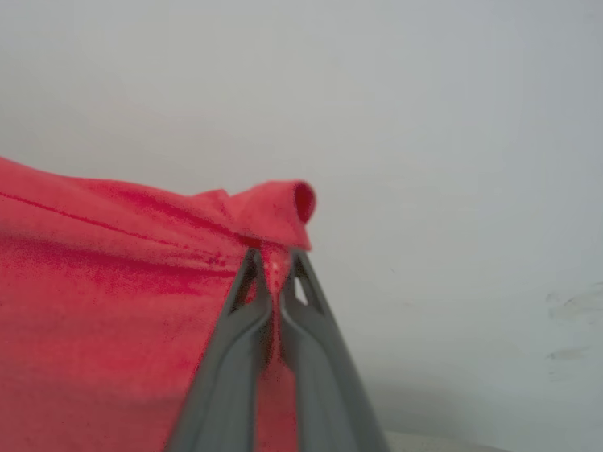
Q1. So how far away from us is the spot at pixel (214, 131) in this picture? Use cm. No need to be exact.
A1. Depth: 38 cm.

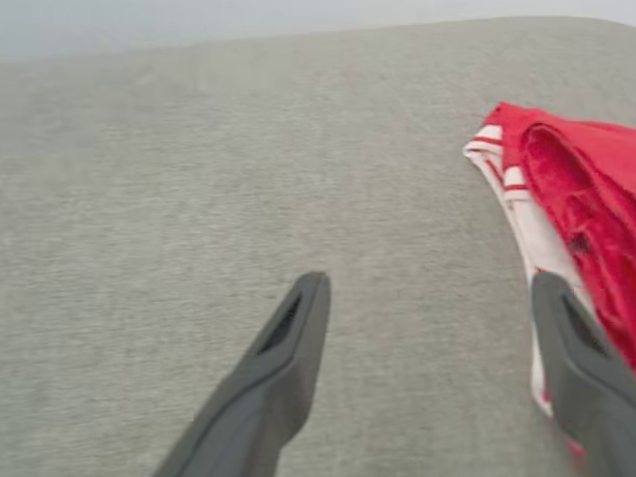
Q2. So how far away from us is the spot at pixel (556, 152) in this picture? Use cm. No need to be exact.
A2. Depth: 19 cm.

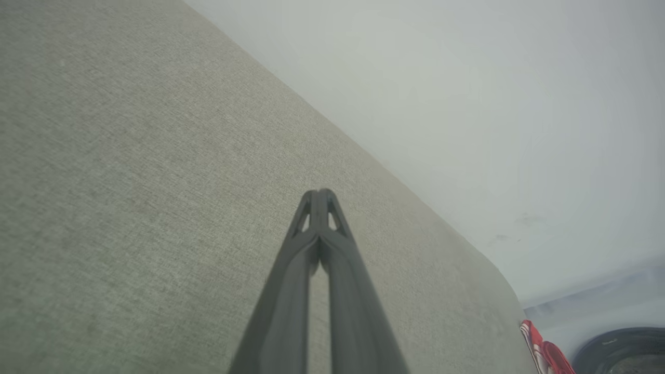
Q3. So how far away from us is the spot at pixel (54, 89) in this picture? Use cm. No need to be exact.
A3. Depth: 16 cm.

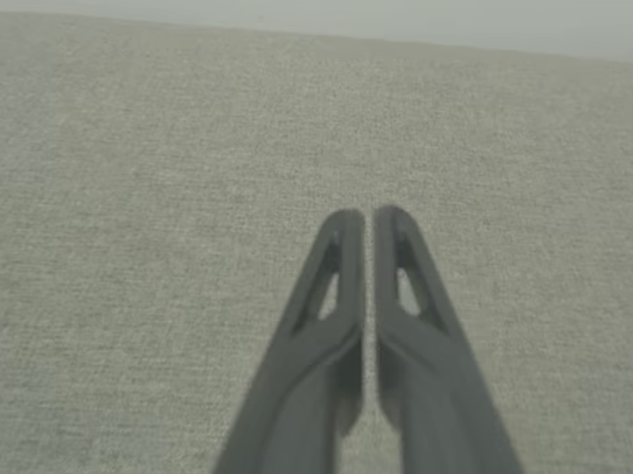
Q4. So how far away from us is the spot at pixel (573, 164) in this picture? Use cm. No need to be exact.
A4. Depth: 32 cm.

